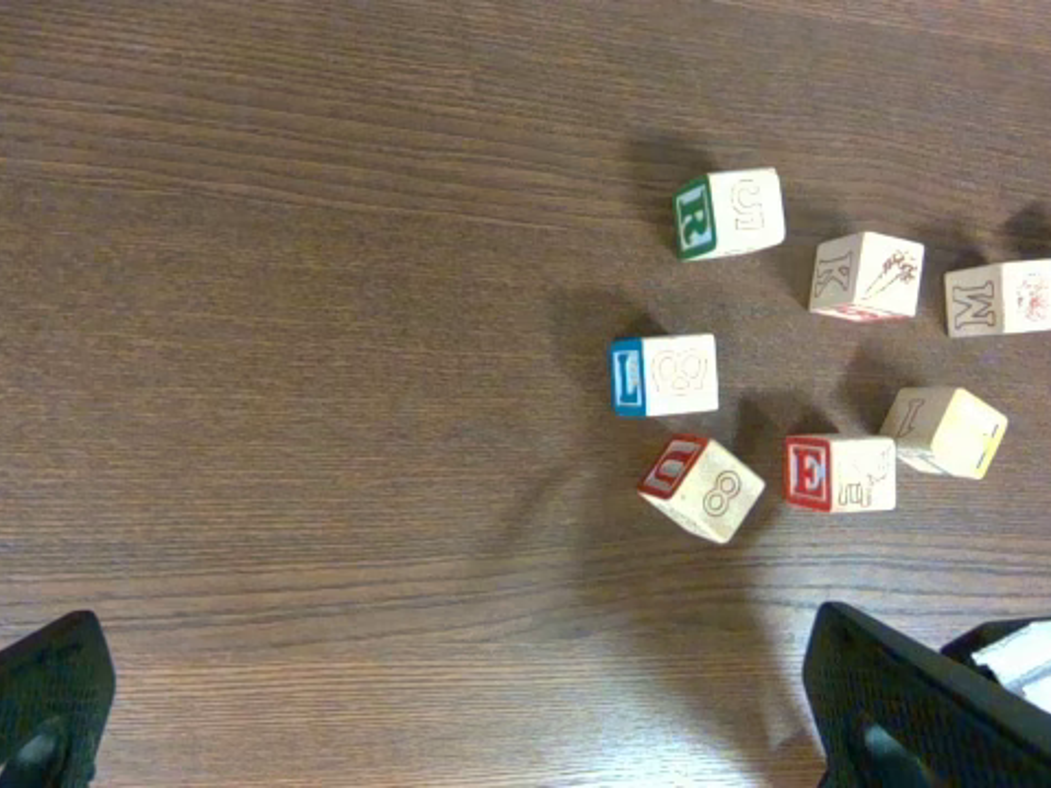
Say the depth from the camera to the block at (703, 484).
274 millimeters
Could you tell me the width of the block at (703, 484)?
40 millimeters
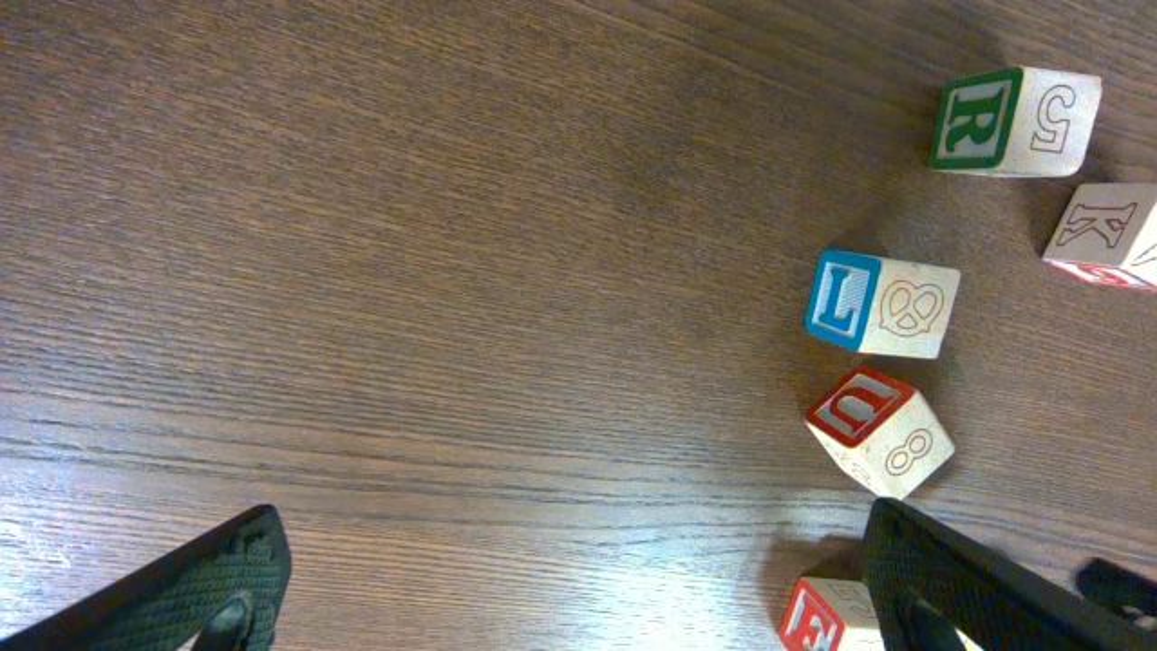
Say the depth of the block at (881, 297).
180 millimeters
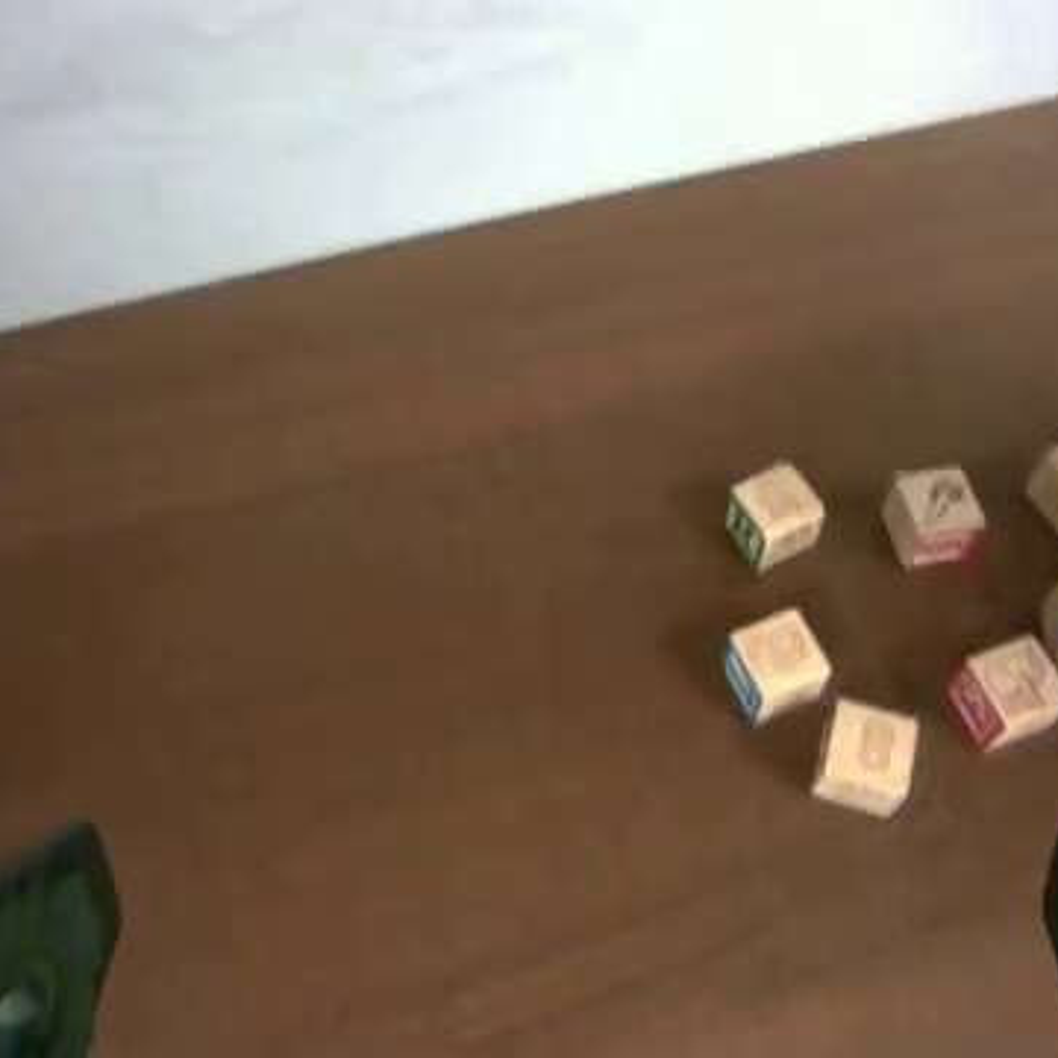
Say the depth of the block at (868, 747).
354 millimeters
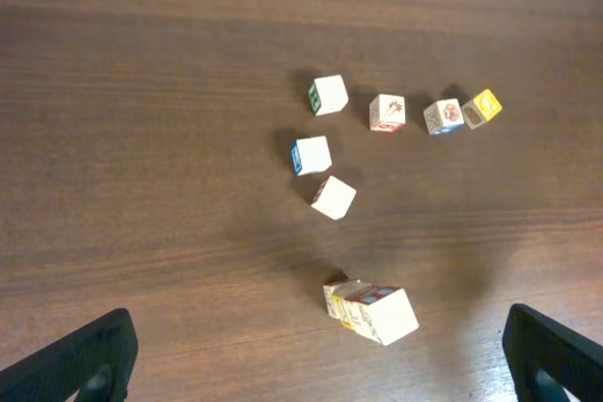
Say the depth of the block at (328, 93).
386 millimeters
